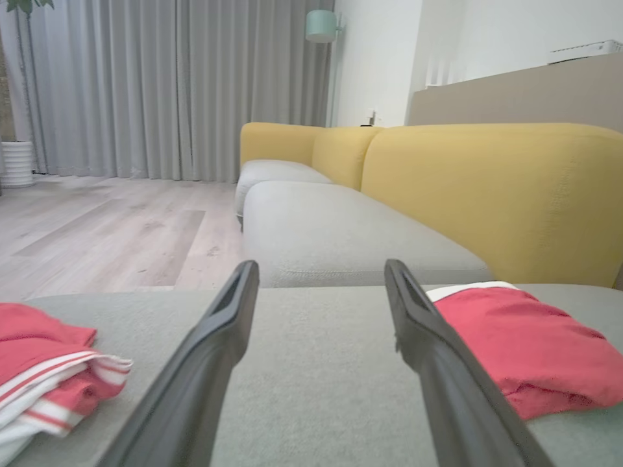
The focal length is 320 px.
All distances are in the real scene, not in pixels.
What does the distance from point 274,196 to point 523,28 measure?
134.0 cm

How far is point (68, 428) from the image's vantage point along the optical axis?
201 mm

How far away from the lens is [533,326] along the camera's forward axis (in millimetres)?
295

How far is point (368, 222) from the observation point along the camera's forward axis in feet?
2.863

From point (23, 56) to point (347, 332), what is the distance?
4108 mm

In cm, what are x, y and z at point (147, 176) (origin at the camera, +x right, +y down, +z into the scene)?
(-175.9, -61.7, 345.9)

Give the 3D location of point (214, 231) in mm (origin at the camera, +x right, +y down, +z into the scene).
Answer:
(-573, -12, 1896)

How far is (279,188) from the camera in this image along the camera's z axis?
4.344ft

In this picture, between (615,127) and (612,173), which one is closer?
(612,173)

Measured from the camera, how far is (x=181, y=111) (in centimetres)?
335.4

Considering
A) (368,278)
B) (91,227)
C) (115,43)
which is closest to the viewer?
(368,278)

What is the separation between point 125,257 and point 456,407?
5.307 feet

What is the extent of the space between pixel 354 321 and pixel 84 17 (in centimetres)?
396.9

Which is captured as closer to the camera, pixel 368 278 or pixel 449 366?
pixel 449 366

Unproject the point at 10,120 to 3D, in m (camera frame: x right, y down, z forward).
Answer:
(-2.397, -0.899, 2.507)

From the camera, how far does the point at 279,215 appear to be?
0.929m

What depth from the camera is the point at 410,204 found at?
1.200 meters

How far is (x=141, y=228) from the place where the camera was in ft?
6.036

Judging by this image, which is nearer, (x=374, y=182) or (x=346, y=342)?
(x=346, y=342)

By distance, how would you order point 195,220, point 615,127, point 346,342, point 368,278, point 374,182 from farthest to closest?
point 195,220 → point 374,182 → point 615,127 → point 368,278 → point 346,342

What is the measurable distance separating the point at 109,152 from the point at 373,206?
3.249 meters

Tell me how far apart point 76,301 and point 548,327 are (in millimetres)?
536

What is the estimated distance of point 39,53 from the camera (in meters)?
2.944
